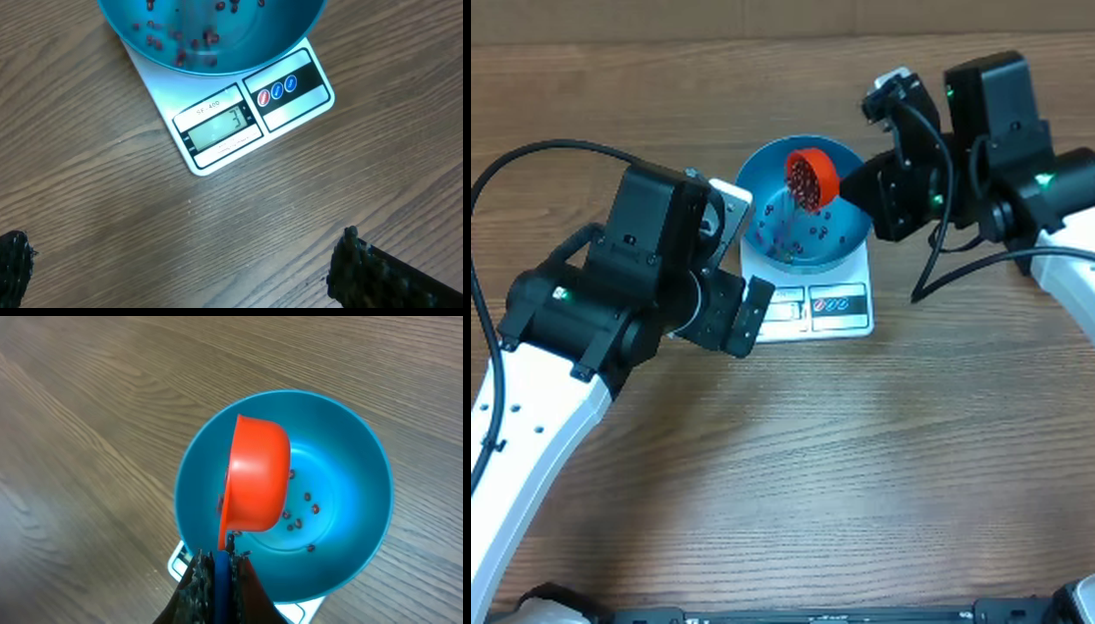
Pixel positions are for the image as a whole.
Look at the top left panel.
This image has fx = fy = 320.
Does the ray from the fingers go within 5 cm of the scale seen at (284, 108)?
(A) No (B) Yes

A

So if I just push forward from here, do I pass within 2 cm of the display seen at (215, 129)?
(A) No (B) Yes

A

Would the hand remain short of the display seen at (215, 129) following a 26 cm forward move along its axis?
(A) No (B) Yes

A

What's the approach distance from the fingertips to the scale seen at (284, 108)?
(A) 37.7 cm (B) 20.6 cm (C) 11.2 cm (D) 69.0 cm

B

